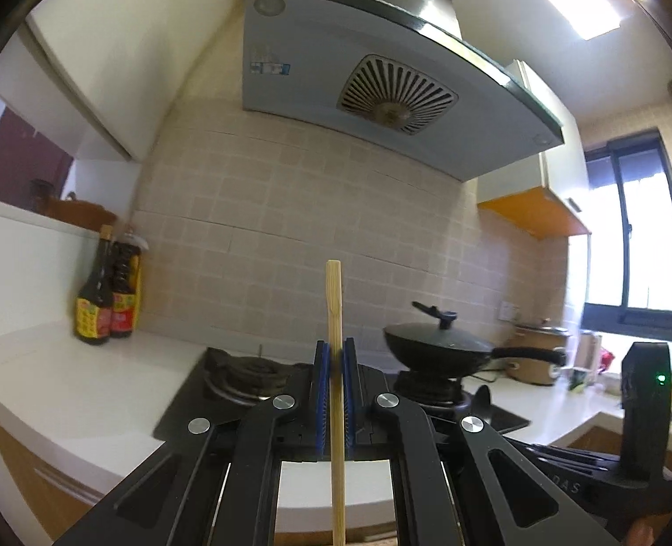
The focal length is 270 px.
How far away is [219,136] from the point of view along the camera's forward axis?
29.15 inches

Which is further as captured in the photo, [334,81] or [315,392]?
[334,81]

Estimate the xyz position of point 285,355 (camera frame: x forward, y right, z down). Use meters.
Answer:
(0.790, -0.154, 0.252)

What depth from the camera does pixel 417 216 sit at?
93.0 cm

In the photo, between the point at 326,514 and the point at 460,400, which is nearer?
the point at 326,514

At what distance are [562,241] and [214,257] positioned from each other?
1534mm

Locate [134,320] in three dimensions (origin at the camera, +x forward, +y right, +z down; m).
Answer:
(0.595, -0.559, 0.127)

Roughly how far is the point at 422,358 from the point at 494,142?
69.3 cm

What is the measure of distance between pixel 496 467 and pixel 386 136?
37.94 inches

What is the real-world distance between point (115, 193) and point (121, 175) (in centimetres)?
5.9

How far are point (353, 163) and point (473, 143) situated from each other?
0.416 meters

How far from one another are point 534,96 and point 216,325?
1.126 m

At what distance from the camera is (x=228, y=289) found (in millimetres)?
750

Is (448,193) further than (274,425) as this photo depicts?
Yes

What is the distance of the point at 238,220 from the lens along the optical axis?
29.93 inches

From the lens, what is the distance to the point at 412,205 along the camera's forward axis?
36.48 inches

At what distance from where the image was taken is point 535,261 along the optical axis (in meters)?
1.147

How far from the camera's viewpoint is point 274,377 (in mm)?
491

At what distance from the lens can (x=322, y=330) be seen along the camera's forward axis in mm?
826

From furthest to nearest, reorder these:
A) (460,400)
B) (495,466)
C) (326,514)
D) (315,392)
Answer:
(460,400) > (326,514) > (315,392) > (495,466)

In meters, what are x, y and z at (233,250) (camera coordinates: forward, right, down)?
(0.755, -0.301, -0.069)

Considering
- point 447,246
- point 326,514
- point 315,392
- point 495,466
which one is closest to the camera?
point 495,466

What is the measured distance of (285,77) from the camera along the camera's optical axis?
0.610m
